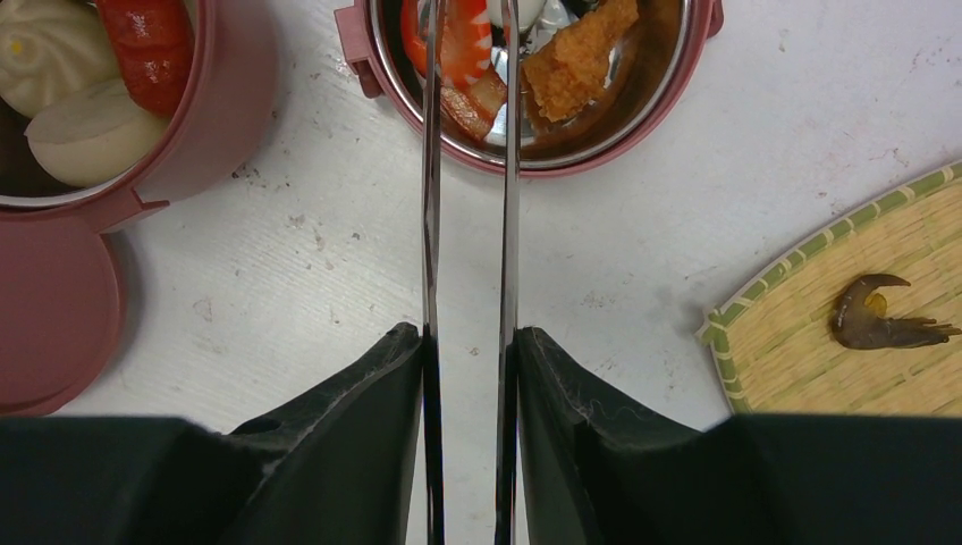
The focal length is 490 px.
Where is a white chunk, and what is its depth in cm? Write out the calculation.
Position in the image: (91, 133)
Endpoints: (39, 162), (143, 110)
Span in the image = √((143 - 39)² + (162 - 110)²) = 116 px
True span ≈ 4.5 cm
Depth = focal length × true span / span in the image = 490 × 4.5 / 116 = 19.0 cm
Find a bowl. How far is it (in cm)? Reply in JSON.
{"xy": [656, 53], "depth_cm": 22.1}
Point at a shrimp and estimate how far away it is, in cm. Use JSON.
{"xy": [465, 39], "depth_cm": 22.4}
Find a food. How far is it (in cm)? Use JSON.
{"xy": [863, 329], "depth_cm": 28.4}
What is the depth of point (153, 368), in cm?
27.9
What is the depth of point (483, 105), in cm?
24.6
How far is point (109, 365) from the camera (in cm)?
27.7
